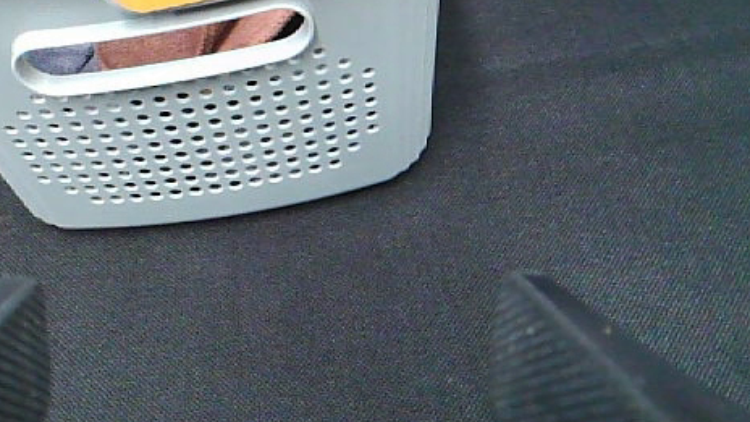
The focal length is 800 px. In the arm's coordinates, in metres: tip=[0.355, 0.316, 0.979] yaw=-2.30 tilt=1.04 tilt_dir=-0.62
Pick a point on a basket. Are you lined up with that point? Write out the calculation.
Basket: at (238, 120)
Where the gripper would land if lowered vertically: below the picture
Gap right in the picture ≈ -0.038 m
Gap up in the picture ≈ 0.176 m
Picture right, in the arm's axes = (cos(yaw), sin(yaw)) = (cos(-2.30), sin(-2.30)) = (-0.666, -0.746)
Picture up, in the arm's axes = (-sin(yaw), cos(yaw)) = (0.746, -0.666)
Move = gap right × picture right + gap up × picture up = -0.038 × (-0.666, -0.746) + 0.176 × (0.746, -0.666) = (0.157, -0.089) m
New position = tip + move = (0.355, 0.316) + (0.157, -0.089) = (0.512, 0.227) m
Distance to move = √(0.157² + (-0.089)²) = 0.180 m
Lined up (within 0.02 m)? 0.180 ≥ 0.02, so no
